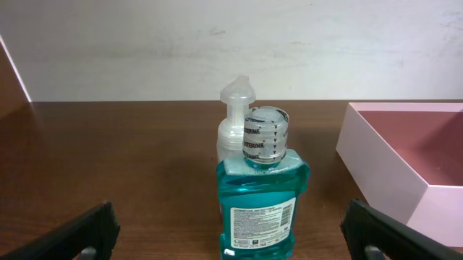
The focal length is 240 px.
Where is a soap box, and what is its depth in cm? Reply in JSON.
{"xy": [402, 144], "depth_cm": 41.5}
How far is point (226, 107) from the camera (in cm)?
57.8
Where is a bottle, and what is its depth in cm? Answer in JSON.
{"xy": [262, 177], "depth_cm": 17.5}
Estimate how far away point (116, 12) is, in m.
0.517
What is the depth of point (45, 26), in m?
0.532
